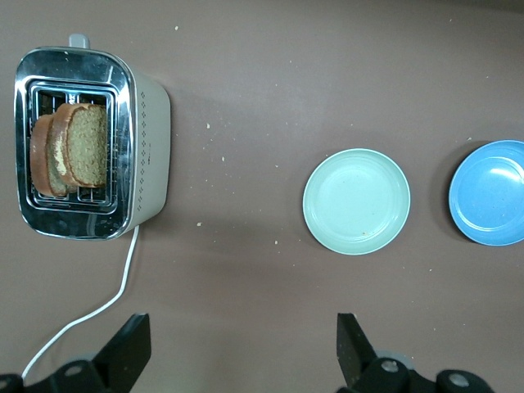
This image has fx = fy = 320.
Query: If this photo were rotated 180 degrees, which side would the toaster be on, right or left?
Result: right
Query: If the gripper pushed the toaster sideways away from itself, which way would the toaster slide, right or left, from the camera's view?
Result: left
